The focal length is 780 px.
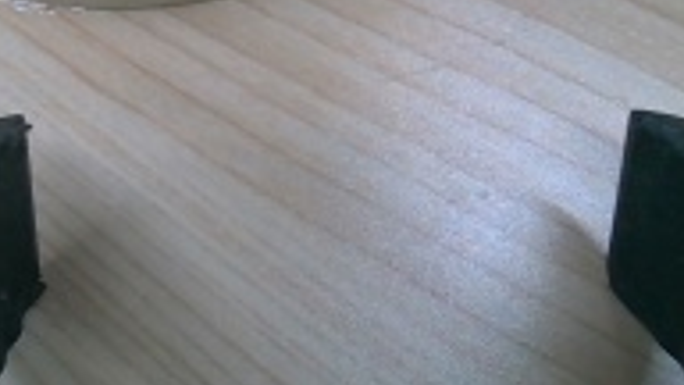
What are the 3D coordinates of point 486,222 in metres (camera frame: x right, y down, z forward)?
(0.019, 0.004, 0.109)

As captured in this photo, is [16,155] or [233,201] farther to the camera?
[233,201]

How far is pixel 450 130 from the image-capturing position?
114 millimetres

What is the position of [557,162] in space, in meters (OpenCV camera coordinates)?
(0.030, -0.005, 0.114)

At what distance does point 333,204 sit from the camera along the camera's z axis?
0.108 meters

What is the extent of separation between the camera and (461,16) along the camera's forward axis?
0.122 m

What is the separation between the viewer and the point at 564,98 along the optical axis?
0.386ft

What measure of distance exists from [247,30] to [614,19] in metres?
0.057

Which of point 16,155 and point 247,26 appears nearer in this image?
point 16,155

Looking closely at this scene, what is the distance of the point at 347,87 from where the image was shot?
115 mm

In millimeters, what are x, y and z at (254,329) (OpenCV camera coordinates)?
(-11, 17, 100)

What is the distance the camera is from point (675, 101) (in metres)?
0.119

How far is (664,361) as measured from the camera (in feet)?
0.342

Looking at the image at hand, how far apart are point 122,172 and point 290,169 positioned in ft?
0.077

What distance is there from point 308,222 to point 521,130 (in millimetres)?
34

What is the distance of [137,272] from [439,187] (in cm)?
4.3

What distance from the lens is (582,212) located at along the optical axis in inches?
4.37

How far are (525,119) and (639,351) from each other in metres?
0.034

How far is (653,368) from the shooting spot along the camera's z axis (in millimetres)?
104

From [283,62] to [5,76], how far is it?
0.042 m

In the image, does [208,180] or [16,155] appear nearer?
[16,155]
